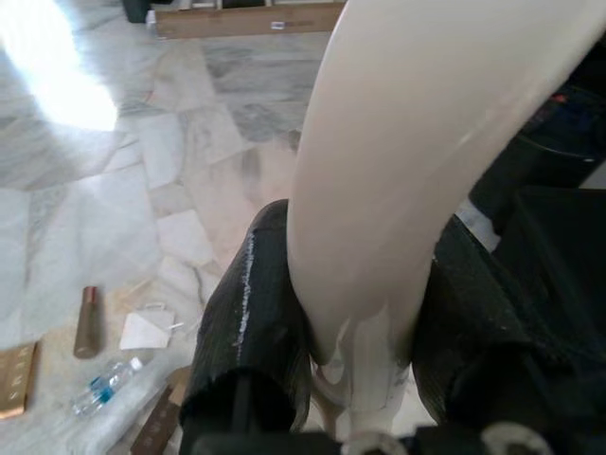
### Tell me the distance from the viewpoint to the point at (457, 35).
It's about 68 mm away.

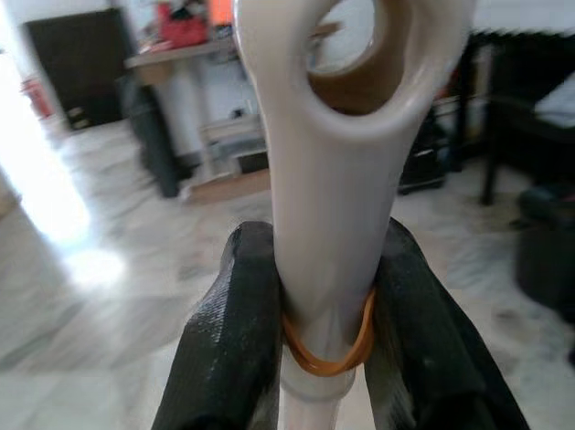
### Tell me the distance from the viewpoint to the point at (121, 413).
It's about 993 mm away.

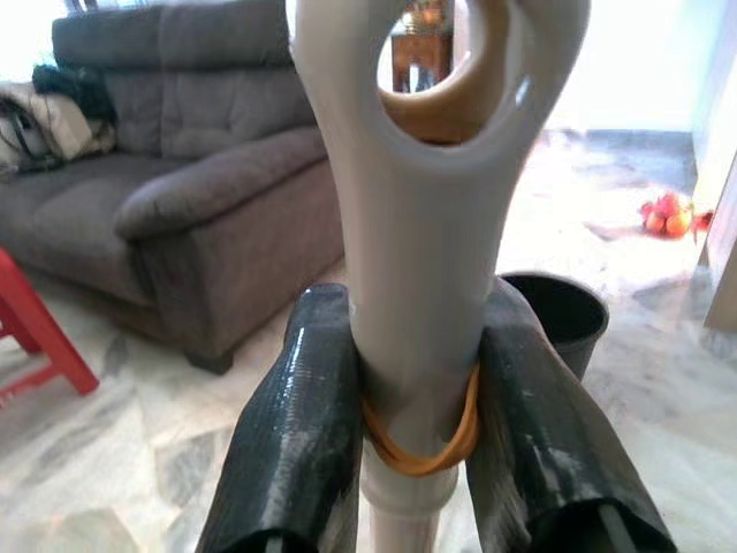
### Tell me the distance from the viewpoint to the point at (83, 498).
It's about 1034 mm away.

